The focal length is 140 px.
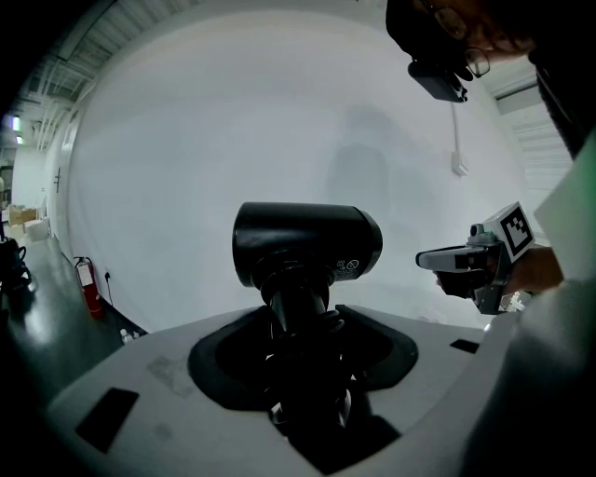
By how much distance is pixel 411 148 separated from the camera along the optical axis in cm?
35.8

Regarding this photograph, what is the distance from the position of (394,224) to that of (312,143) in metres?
0.369

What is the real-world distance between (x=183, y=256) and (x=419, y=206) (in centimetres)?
88.8

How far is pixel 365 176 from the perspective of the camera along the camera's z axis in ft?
1.310

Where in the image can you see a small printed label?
(346,268)

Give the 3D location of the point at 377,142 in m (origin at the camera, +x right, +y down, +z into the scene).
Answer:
(0.253, -0.311, 0.369)

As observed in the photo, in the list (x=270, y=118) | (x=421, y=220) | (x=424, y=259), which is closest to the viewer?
(x=424, y=259)

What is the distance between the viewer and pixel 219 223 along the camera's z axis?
42.5cm

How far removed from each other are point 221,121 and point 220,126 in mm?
18

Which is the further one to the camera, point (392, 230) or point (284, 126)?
point (392, 230)

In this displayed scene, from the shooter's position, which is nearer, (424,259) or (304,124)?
(424,259)

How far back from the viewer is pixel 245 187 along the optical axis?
0.404 meters

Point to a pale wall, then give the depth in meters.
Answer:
(279, 112), 0.348 meters

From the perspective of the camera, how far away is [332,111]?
0.348 m

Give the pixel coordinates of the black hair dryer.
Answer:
[308,241]

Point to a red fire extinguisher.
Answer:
[89, 290]

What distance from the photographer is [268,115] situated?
35.0 cm

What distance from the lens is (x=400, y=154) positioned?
0.369m

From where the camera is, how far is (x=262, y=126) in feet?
1.177

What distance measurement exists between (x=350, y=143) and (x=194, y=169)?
0.517 meters

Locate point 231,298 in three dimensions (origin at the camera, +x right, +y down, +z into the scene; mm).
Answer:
(-263, 235, 488)
